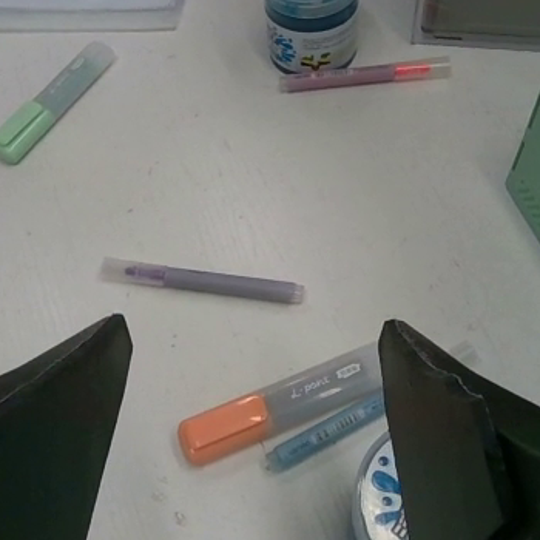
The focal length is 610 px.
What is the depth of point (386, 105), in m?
0.417
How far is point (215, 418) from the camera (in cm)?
29.7
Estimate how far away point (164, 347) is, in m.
0.336
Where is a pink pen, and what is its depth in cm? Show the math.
Position in the image: (429, 67)
Endpoints: (279, 83), (450, 66)
Span in the image = √((450 − 279)² + (83 − 66)²) = 172 px
Actual span ≈ 12.0 cm
Depth = focal length × actual span / span in the image = 610 × 12.0 / 172 = 42.6 cm
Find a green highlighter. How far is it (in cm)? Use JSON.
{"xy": [39, 113], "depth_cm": 42.0}
